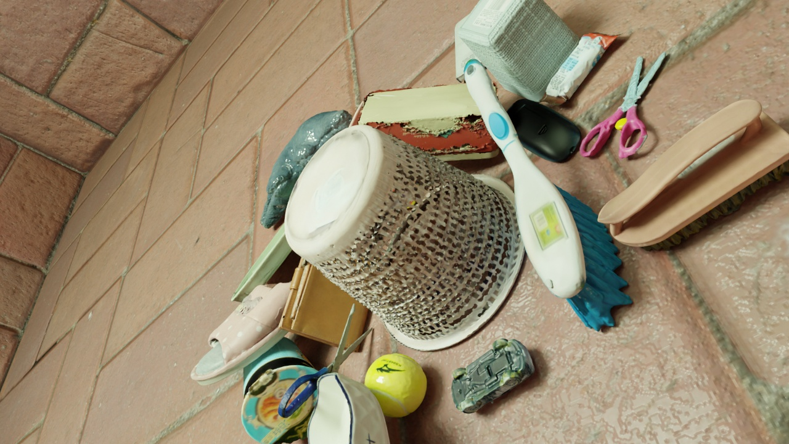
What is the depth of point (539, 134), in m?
0.640
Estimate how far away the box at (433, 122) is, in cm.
68.9
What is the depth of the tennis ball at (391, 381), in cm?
59.7
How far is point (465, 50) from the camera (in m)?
0.820
